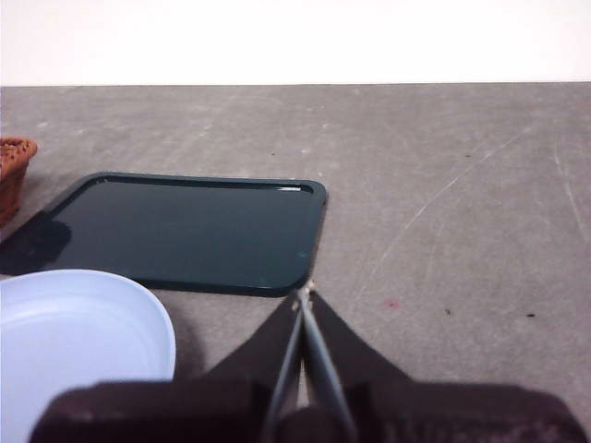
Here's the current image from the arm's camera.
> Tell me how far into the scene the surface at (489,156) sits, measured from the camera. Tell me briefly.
Relative to the camera, the surface at (489,156) sits at a depth of 46.6 cm.
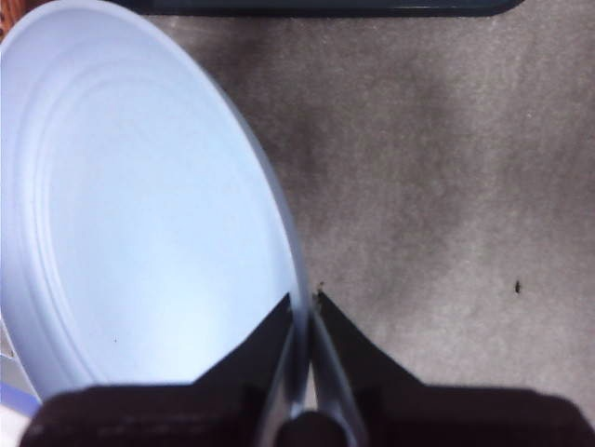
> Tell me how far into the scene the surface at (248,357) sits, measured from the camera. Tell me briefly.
Relative to the camera, the surface at (248,357) sits at a depth of 8.9 cm.
